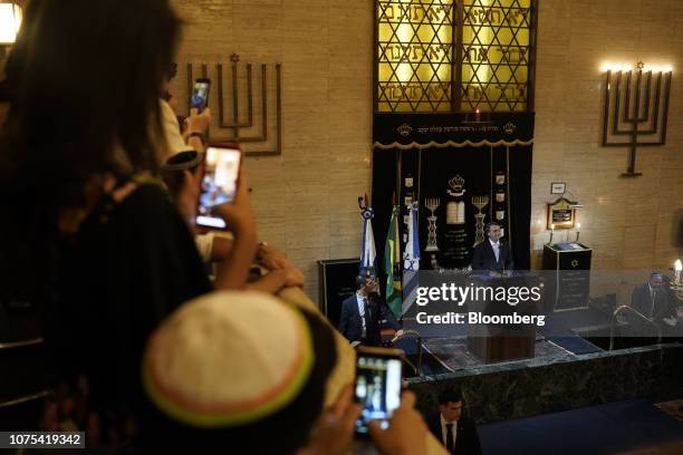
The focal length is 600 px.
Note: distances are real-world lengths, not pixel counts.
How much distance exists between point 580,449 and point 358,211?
12.4ft

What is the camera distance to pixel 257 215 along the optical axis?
734 centimetres

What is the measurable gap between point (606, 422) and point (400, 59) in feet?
15.3

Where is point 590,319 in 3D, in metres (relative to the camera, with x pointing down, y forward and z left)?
(1.19, 7.73, -3.22)

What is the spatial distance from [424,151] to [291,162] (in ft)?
5.52

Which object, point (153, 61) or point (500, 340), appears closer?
point (153, 61)

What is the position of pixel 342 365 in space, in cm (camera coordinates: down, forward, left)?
(30, 130, 0)

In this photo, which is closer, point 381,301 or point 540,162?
point 381,301

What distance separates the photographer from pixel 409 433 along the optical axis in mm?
1019

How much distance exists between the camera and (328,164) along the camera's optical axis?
7.44m

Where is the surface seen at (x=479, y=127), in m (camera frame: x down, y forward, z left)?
(-1.28, 7.67, -1.77)

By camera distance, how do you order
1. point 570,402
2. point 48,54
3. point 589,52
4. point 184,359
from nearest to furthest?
1. point 184,359
2. point 48,54
3. point 570,402
4. point 589,52

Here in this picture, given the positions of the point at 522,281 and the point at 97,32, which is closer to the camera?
the point at 97,32

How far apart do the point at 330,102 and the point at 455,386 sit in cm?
377

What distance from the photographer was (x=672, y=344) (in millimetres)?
5918

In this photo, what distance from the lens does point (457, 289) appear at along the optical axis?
24.6 feet

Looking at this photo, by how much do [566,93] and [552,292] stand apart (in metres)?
2.71

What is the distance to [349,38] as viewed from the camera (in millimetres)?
7230

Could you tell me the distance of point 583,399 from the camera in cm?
570

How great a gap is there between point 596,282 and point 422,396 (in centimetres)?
480

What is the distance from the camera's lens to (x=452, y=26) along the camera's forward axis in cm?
752

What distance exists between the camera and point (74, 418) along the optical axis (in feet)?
3.44

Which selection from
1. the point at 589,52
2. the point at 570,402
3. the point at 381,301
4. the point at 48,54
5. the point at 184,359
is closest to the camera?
the point at 184,359
